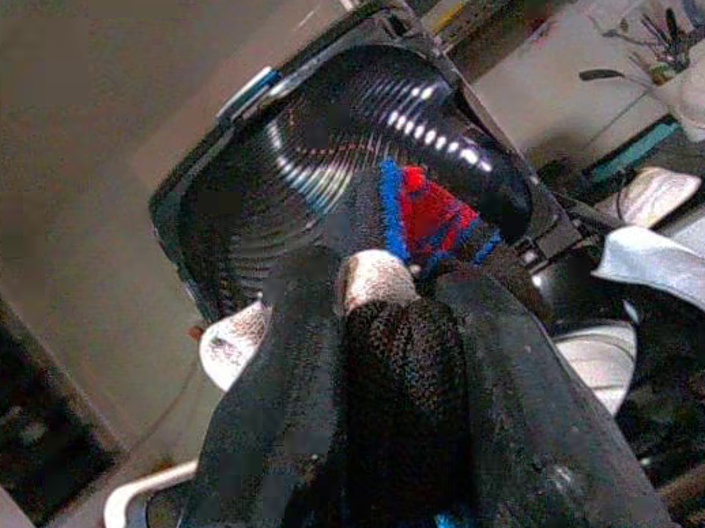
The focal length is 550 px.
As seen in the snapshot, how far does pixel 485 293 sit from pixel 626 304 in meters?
0.490

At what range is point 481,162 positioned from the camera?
2.046 ft

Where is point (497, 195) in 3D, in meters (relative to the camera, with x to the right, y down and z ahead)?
(0.163, -0.078, 0.624)

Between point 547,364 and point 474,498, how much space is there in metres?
0.019

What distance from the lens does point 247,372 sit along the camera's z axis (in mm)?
68

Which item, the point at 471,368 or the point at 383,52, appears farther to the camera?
the point at 383,52

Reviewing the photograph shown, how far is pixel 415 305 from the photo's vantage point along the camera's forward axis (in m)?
0.080

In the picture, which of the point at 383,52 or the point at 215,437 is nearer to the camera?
the point at 215,437

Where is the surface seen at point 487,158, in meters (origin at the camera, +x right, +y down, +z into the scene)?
(0.153, -0.120, 0.624)

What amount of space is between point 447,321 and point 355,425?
19 millimetres

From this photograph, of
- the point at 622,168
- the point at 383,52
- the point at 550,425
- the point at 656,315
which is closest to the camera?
the point at 550,425

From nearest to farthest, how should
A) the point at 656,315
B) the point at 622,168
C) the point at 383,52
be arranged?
the point at 656,315, the point at 383,52, the point at 622,168

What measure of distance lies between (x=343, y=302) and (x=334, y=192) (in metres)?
0.593

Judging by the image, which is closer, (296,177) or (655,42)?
(296,177)

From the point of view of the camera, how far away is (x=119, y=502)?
162 mm

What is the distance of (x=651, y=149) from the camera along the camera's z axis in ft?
3.773

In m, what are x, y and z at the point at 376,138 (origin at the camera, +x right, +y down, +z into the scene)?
(0.027, -0.150, 0.651)

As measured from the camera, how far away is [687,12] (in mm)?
1151

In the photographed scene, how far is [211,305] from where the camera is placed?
761 mm

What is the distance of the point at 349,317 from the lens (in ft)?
0.258

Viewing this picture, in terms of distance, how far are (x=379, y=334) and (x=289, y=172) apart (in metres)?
0.637

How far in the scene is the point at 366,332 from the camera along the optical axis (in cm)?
7.6
